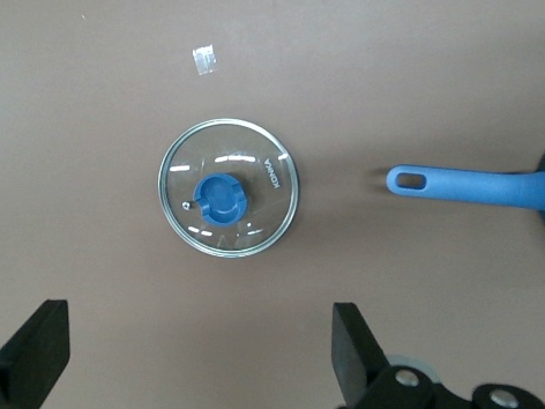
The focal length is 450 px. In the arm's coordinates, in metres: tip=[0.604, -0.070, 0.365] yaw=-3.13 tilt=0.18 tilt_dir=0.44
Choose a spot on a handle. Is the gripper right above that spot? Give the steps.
Handle: at (531, 191)
Going straight down, the gripper lands at: (274, 142)
Error right in the picture ≈ 0.246 m
Error up in the picture ≈ -0.031 m
Picture right, in the arm's axes = (cos(yaw), sin(yaw)) = (cos(-3.13), sin(-3.13)) = (-1.000, -0.012)
Picture up, in the arm's axes = (-sin(yaw), cos(yaw)) = (0.012, -1.000)
Move = error right × picture right + error up × picture up = 0.246 × (-1.000, -0.012) + (-0.031) × (0.012, -1.000) = (-0.246, 0.028) m
New position = tip + move = (0.604, -0.070) + (-0.246, 0.028) = (0.358, -0.042) m
Distance to move = √((-0.246)² + 0.028²) = 0.248 m
Lined up (within 0.02 m)? 0.248 ≥ 0.02, so no
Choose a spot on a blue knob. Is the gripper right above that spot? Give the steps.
Blue knob: at (221, 196)
Going straight down, the gripper lands at: (274, 142)
Error right in the picture ≈ -0.056 m
Error up in the picture ≈ -0.053 m
Picture right, in the arm's axes = (cos(yaw), sin(yaw)) = (cos(-3.13), sin(-3.13)) = (-1.000, -0.012)
Picture up, in the arm's axes = (-sin(yaw), cos(yaw)) = (0.012, -1.000)
Move = error right × picture right + error up × picture up = -0.056 × (-1.000, -0.012) + (-0.053) × (0.012, -1.000) = (0.055, 0.054) m
New position = tip + move = (0.604, -0.070) + (0.055, 0.054) = (0.659, -0.016) m
Distance to move = √(0.055² + 0.054²) = 0.077 m
Lined up (within 0.02 m)? 0.077 ≥ 0.02, so no
